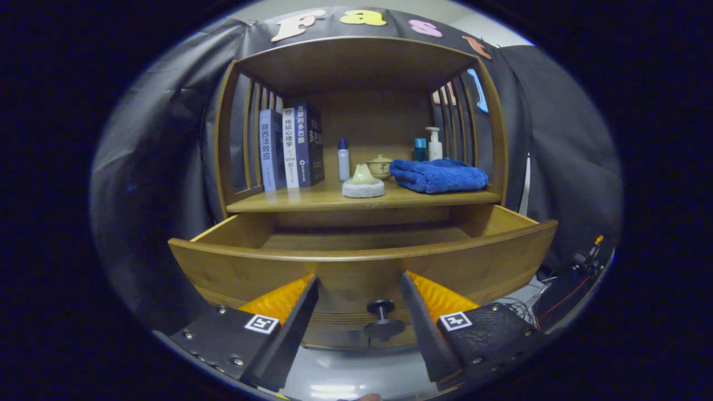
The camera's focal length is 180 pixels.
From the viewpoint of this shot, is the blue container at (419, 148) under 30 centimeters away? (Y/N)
N.

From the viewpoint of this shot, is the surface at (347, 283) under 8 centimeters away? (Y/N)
N.

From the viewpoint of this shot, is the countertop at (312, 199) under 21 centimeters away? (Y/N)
N.

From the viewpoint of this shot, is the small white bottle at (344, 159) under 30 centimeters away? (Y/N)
N.

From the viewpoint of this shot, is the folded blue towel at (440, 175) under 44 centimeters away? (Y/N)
Y.

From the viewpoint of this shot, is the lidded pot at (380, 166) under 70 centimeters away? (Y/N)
Y.

